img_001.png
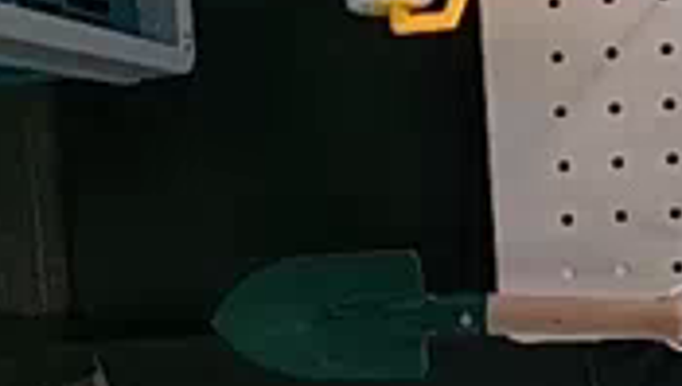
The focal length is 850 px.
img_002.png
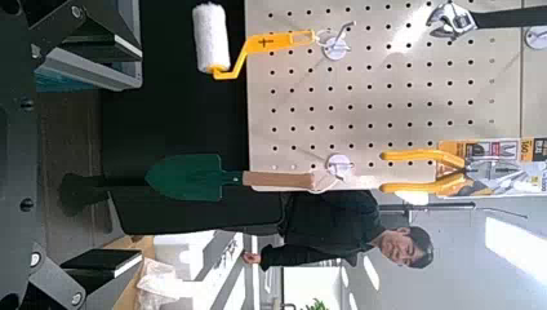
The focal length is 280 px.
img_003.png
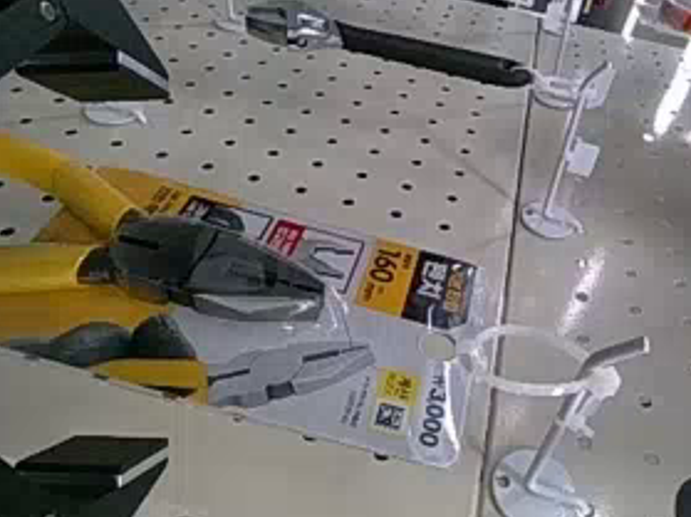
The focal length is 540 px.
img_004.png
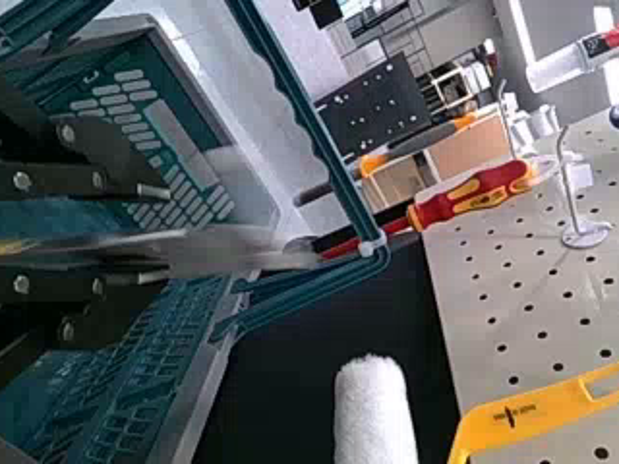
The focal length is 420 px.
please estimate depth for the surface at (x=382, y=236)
24.7 centimetres
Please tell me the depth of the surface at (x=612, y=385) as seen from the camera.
22.9 centimetres
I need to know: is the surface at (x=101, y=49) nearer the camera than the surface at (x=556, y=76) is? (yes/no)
yes
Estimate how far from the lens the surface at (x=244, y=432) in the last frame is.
38.4 centimetres
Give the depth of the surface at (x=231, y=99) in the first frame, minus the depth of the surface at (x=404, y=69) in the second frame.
10.4 centimetres
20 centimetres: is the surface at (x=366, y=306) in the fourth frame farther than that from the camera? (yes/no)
yes
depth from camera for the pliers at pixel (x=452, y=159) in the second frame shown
32.4 centimetres
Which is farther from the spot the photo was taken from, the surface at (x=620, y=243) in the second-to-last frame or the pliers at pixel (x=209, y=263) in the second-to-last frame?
the surface at (x=620, y=243) in the second-to-last frame
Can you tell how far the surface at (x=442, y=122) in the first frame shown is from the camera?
47.7 centimetres
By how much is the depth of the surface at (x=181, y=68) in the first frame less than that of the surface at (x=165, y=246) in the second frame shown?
167.3 centimetres
